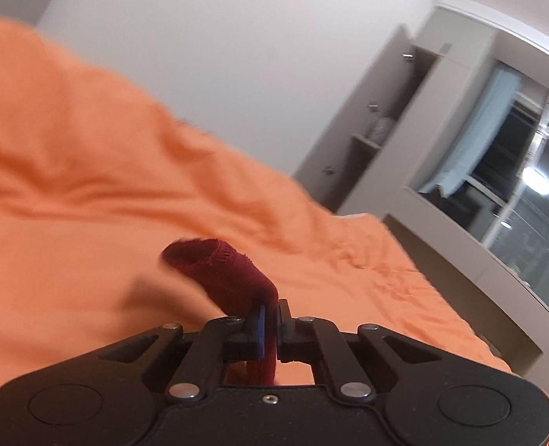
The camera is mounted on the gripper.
Query: Which of point (195, 188) and point (213, 40) is at the front, depth-wise?
Result: Point (195, 188)
Query: Find the depth of point (306, 163). In centimeters, please. Roughly is fine.
Result: Approx. 188 cm
Query: What's the camera's distance to point (175, 45)? In centimeters, please. Roughly is fine.
Result: Approx. 98 cm
Query: Give the depth of point (253, 283) relative to the camera. In centimeters, please. Roughly is fine.
Result: Approx. 13 cm
Query: Distance of point (54, 111) from the lens? In centimeters, please. Roughly is fine.
Result: Approx. 23 cm
